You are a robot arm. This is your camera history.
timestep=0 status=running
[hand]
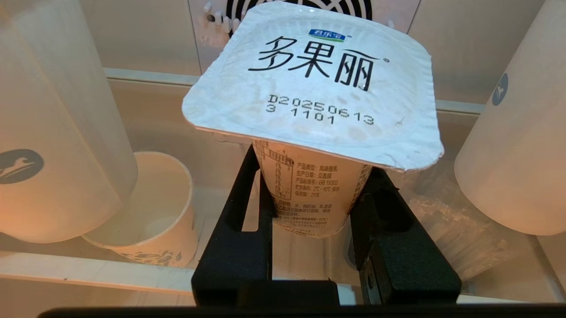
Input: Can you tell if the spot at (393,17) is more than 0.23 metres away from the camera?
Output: No.
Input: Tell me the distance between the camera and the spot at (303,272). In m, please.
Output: Roughly 0.258 metres.
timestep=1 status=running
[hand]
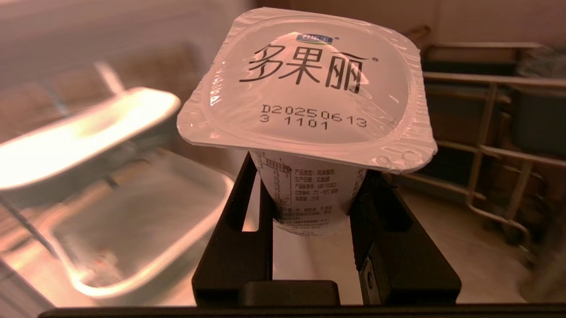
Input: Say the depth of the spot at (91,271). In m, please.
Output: Roughly 0.533 metres.
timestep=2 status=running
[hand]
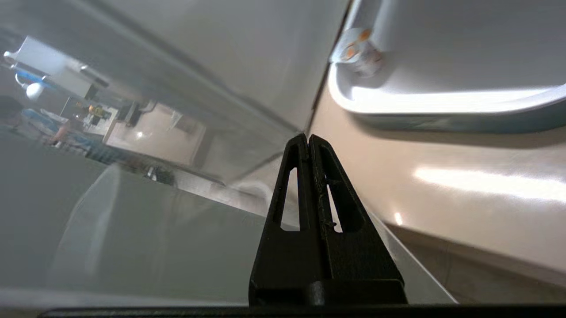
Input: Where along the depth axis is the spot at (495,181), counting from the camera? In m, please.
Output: Roughly 0.306 metres.
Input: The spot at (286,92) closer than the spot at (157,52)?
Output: No.
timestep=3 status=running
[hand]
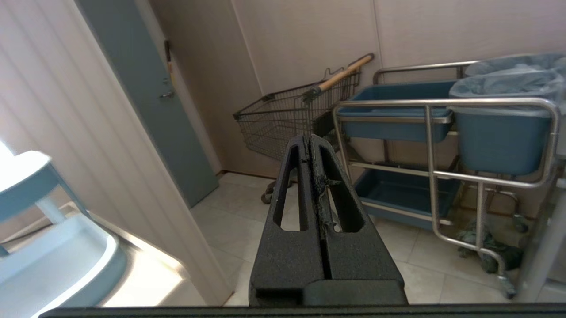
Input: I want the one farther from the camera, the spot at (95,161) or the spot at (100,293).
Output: The spot at (95,161).
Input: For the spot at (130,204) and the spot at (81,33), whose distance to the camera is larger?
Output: The spot at (130,204).
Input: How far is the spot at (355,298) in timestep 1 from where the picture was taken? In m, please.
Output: Roughly 1.374 metres.
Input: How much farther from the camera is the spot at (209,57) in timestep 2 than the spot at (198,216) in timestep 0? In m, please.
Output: 0.112 metres.
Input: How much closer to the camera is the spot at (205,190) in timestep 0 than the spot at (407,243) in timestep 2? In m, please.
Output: 0.070 metres.
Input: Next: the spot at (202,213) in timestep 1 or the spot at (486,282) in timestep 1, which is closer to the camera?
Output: The spot at (202,213) in timestep 1.
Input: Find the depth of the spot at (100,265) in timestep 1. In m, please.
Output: Roughly 0.540 metres.
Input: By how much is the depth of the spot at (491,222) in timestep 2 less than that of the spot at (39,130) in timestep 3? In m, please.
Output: 0.610 metres.
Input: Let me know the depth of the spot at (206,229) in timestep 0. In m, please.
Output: Roughly 0.280 metres.
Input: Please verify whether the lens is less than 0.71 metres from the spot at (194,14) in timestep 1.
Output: Yes.
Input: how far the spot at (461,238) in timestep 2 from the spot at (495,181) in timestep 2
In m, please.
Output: Roughly 0.071 metres.
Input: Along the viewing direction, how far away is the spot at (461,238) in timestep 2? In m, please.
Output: Roughly 0.309 metres.
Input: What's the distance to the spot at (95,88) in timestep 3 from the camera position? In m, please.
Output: Roughly 1.015 metres.
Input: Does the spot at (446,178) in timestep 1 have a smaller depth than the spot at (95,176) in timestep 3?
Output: No.
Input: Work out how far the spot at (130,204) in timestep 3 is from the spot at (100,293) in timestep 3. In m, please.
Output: Roughly 0.652 metres.
